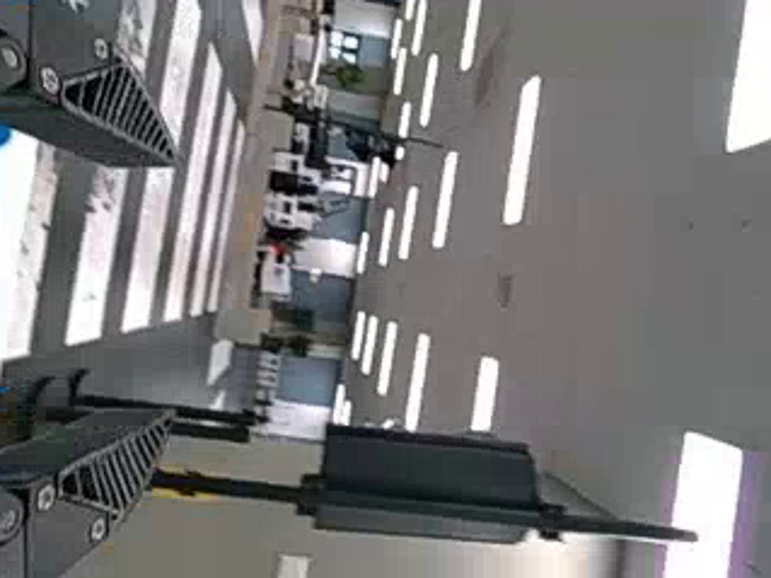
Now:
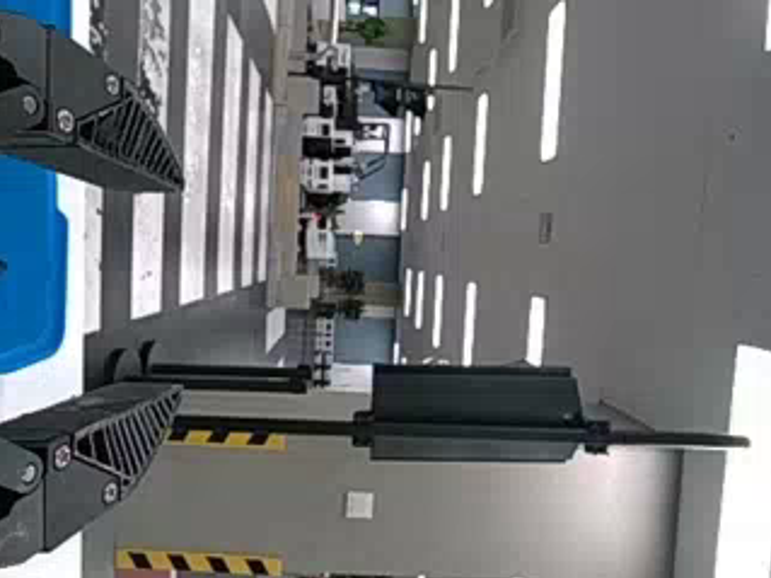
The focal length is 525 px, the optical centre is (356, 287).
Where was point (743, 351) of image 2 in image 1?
[690, 439]
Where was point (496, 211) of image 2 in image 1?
[456, 267]
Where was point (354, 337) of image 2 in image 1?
[298, 375]
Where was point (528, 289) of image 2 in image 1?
[480, 348]
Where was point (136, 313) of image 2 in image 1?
[72, 338]
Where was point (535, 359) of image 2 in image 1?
[484, 418]
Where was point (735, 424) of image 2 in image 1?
[679, 512]
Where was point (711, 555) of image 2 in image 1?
out of view
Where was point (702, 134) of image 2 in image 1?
[663, 220]
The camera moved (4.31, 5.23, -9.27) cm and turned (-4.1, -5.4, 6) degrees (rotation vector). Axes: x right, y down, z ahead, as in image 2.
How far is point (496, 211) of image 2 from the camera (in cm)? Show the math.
In image 1: (456, 267)
Lens distortion: small
Corrected for the turn = (456, 267) rotated by (4.1, 5.4, -6) degrees = (504, 215)
Parallax in x = 504 − 496 = 8 px, too small to triangulate
Estimated depth ≈ 553.0 cm
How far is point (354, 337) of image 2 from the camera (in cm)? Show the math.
In image 1: (298, 375)
Lens distortion: small
Corrected for the turn = (298, 375) rotated by (4.1, 5.4, -6) degrees = (355, 339)
Parallax in y = 339 − 337 = 2 px, too small to triangulate
Estimated depth ≈ 966.8 cm
